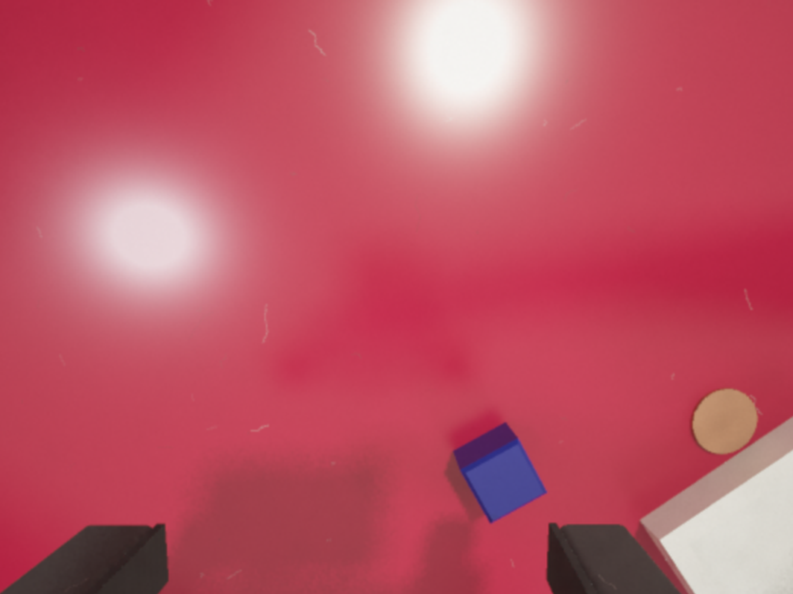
The coin closer than 0.4 m to the fingertips?
Yes

Distance the end effector must still advance to draw level with the tray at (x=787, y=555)? Measure in meters. Reply in plain English.
0.10 m along the approach axis.

I'm teleoperating. How do I nudge the gripper in its own frame to get to the point at (x=749, y=78)? Measure in meters. Reply in plain English.
The point at (x=749, y=78) is 0.13 m to the right, 0.12 m up and 0.10 m forward.

Side of the tray with respect to the end effector: left or right? Reply in plain English.
It's right for the tray.

camera to the block distance pls
Measure in meters. Reply in plain English.
0.18 m from the camera.

The point at (x=312, y=131): lateral and vertical shift needed to align the TCP? Measure in meters. Reply in plain English.
It needs 0.02 m to the left and 0.10 m up.

